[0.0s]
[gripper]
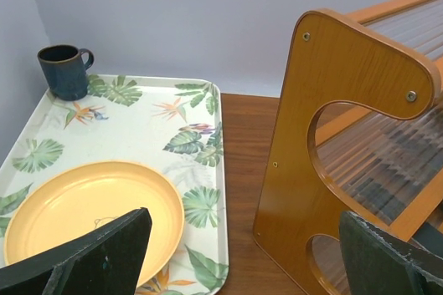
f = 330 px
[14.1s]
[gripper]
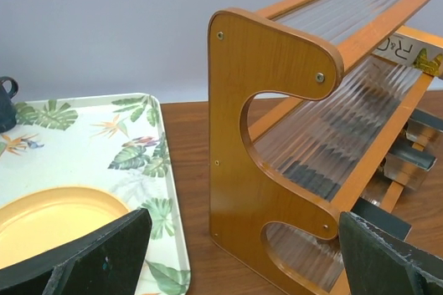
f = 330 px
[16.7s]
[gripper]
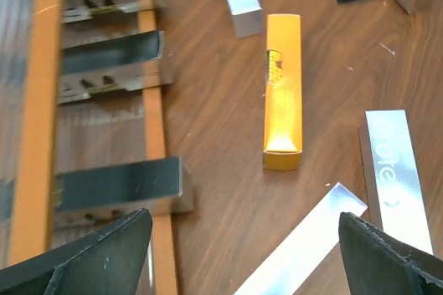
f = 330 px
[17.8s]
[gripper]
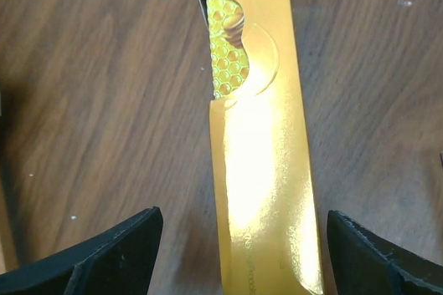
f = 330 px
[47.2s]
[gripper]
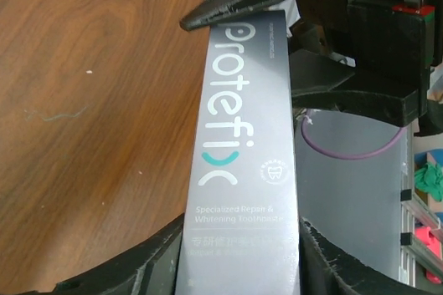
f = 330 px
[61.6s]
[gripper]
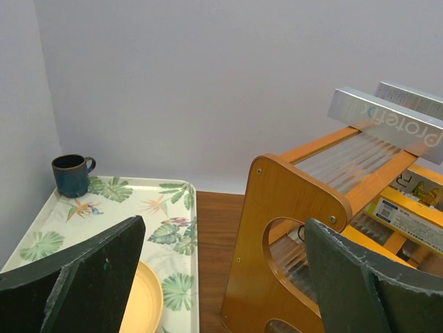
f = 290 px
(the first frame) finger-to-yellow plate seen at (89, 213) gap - 13.8 inches
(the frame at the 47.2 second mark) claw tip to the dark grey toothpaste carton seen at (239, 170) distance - 1.1 inches
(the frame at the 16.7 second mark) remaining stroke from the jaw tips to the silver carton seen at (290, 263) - 1.9 inches
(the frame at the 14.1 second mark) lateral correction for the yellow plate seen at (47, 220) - left
